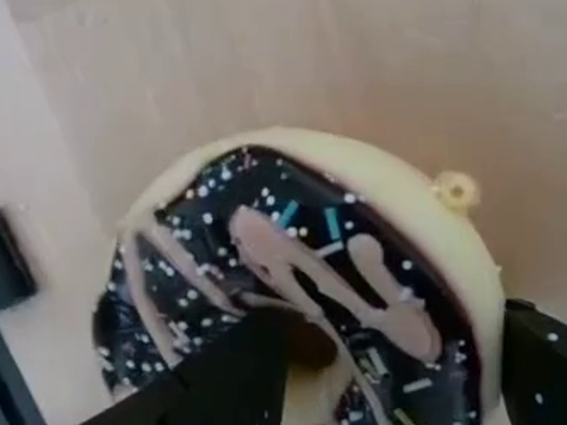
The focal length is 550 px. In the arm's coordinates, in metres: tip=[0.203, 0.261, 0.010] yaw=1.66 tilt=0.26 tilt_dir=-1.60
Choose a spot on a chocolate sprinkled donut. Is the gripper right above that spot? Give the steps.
Chocolate sprinkled donut: pixel (265, 238)
Going straight down, the gripper lands at: (391, 320)
Offset right in the picture ≈ -0.019 m
Offset up in the picture ≈ 0.022 m
Picture right, in the arm's axes = (cos(yaw), sin(yaw)) = (cos(1.66), sin(1.66)) = (-0.089, 0.996)
Picture up, in the arm's axes = (-sin(yaw), cos(yaw)) = (-0.996, -0.089)
Move = offset right × picture right + offset up × picture up = -0.019 × (-0.089, 0.996) + 0.022 × (-0.996, -0.089) = (-0.020, -0.021) m
Goal = tip + move = (0.203, 0.261) + (-0.020, -0.021) = (0.183, 0.240) m
Distance to move = √((-0.020)² + (-0.021)²) = 0.029 m
Lined up (within 0.02 m)? 0.029 ≥ 0.02, so no
